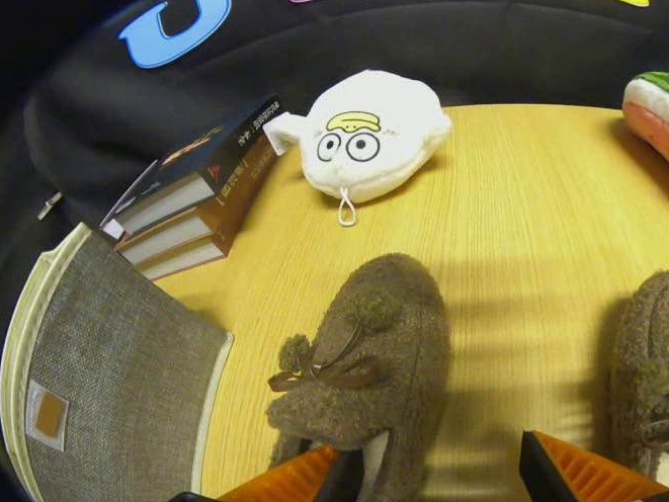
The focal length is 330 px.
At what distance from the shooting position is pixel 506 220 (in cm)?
26.3

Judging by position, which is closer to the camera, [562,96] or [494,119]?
[494,119]

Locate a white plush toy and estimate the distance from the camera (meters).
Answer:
[367, 134], 0.297 meters

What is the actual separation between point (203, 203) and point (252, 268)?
0.100 meters

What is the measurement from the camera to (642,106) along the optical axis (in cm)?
20.9

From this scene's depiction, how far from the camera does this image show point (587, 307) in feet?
0.571

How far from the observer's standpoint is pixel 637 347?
0.104 metres

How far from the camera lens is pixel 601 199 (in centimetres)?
23.7

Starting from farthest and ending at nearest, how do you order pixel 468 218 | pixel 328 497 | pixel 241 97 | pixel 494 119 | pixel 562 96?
pixel 241 97, pixel 562 96, pixel 494 119, pixel 468 218, pixel 328 497

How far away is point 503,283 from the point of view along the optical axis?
8.58 inches

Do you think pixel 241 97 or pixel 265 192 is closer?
pixel 265 192

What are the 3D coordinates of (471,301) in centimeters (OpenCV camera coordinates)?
(9.7, 4.0, 21.9)

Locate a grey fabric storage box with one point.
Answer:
(119,387)

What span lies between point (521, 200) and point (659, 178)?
0.589 feet

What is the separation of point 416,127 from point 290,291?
21.5 cm

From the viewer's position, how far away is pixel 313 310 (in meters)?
0.278

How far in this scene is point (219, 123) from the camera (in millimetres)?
459

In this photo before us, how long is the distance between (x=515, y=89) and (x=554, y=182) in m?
0.392

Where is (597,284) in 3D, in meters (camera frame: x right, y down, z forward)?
(0.185, 0.021, 0.182)
